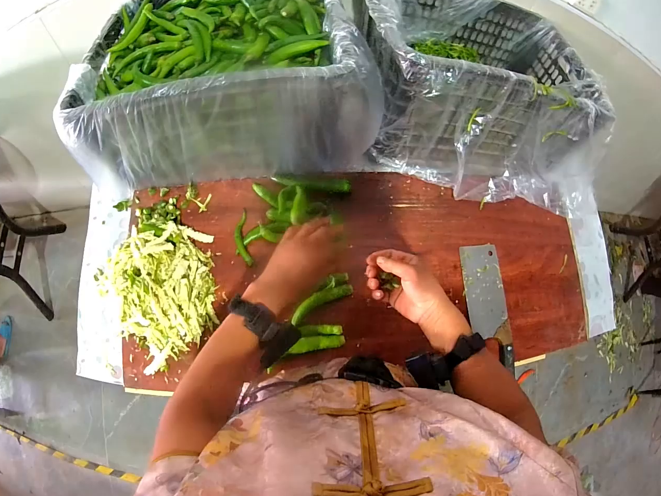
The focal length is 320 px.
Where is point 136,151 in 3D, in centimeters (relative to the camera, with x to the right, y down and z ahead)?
(-30.2, -15.7, 42.1)

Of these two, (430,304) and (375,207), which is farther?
(375,207)

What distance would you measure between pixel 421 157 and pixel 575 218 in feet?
1.428

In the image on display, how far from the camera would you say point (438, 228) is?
0.595m

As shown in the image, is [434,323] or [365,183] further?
[365,183]

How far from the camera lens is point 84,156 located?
0.385 meters

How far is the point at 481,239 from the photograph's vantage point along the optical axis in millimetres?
596

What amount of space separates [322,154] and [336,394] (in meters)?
0.374

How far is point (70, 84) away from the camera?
0.332 metres

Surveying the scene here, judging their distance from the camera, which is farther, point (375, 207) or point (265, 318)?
point (375, 207)

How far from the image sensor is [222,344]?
33.9 cm

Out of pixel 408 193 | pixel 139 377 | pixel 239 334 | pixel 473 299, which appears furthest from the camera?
pixel 408 193

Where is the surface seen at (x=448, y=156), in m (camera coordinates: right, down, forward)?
(0.247, -0.191, 0.619)

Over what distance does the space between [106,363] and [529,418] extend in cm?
67.9

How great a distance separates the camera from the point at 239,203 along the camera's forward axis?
0.572 metres

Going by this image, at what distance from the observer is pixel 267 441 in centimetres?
22.0

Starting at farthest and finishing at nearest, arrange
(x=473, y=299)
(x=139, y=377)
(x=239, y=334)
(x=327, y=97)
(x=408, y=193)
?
(x=408, y=193) → (x=473, y=299) → (x=139, y=377) → (x=327, y=97) → (x=239, y=334)

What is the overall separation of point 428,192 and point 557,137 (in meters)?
0.310

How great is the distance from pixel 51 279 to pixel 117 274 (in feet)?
3.804

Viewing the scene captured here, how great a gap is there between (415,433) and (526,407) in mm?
194

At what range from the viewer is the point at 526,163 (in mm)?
583

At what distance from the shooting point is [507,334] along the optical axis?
52.5 centimetres

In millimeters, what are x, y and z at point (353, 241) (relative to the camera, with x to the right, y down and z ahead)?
(41, -12, 571)
